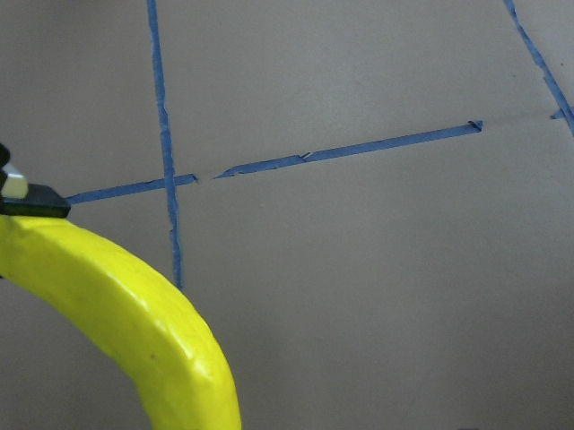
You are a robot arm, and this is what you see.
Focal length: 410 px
What's the length of the vector from pixel (440,120) to pixel (447,298)? [inches] About 6.9 in.
How far is pixel (465,371) from me, looking through this camera? [inches] Roughly 12.8 in from the viewpoint.
Depth to pixel (440,120), please. [inches] About 16.1 in.
Of pixel (146,399) and pixel (341,65), which lies nearer to the camera? The closer one is pixel (146,399).
Going by depth from the camera, is pixel (334,80) the nearer one relative to pixel (447,298)? No
what is distance of pixel (345,164) to the camera
[inches] 15.4 in, roughly.
Distance from pixel (465,371) to pixel (345,164)? [inches] The distance is about 7.9 in.
